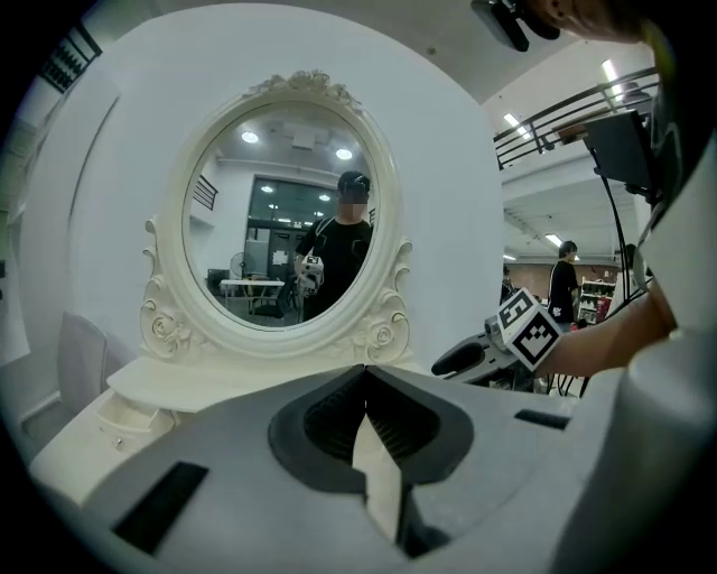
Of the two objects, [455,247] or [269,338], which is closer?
[269,338]

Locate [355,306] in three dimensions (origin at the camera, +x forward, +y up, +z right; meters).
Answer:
(0.360, -0.048, -0.010)

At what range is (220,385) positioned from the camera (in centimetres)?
25.6

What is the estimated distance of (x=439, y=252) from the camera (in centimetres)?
46.9

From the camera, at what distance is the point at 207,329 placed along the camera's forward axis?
267 mm

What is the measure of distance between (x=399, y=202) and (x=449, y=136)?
0.424 metres

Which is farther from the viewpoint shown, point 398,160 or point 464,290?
point 464,290

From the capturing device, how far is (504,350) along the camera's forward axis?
0.580 ft

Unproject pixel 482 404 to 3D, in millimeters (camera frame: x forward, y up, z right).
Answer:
(52, -50, 50)

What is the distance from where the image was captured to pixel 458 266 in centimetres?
50.0

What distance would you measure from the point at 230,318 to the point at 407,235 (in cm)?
46.7

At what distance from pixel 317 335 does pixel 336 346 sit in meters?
0.058

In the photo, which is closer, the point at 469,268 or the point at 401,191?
the point at 401,191

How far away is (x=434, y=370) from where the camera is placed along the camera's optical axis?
267 millimetres

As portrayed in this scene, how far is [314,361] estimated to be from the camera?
1.174 feet

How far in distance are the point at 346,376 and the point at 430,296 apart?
435mm

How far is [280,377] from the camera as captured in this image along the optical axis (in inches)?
12.88
